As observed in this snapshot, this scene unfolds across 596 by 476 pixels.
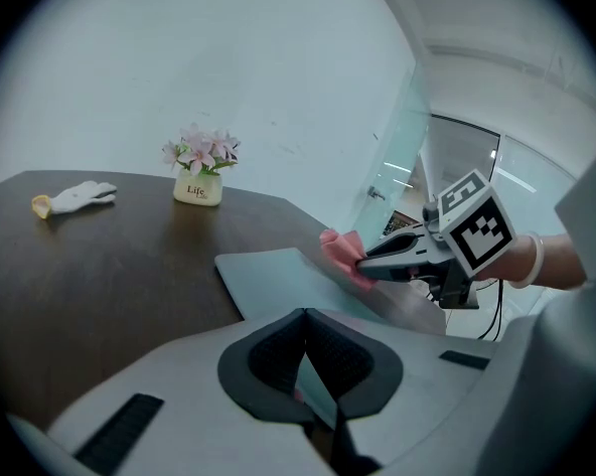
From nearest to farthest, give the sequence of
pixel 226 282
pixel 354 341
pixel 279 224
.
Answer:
pixel 354 341, pixel 226 282, pixel 279 224

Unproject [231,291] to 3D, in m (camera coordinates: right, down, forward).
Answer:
(-0.077, 0.061, 0.164)

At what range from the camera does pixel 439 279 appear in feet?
0.459

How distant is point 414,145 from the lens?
1.431 metres

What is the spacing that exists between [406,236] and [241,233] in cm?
30.0

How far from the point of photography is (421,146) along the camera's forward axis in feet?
5.116

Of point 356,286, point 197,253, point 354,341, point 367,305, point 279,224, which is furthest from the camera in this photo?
point 279,224

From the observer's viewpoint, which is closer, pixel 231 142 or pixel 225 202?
pixel 231 142

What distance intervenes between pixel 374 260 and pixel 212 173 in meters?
0.406

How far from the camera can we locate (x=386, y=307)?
0.807 feet

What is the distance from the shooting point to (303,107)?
0.616 meters

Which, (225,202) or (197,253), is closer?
(197,253)

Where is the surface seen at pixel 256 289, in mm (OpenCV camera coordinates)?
(-52, 63, 181)

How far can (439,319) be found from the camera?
0.829 feet

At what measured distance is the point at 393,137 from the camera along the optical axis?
3.652 ft

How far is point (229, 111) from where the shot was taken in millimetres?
467

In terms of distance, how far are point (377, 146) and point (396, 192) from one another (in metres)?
0.752

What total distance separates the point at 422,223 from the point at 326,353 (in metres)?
0.217

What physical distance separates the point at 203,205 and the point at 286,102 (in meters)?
0.605

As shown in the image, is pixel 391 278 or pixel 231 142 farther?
pixel 231 142

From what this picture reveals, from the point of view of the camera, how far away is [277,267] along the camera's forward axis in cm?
23.7

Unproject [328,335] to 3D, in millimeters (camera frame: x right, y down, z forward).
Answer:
(17, 56, 77)

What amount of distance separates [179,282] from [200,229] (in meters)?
0.138
